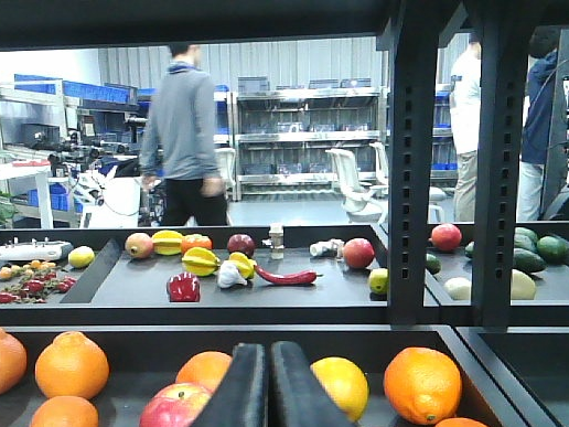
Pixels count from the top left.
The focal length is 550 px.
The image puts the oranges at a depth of 64.6 cm.
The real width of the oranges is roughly 9.0 cm.
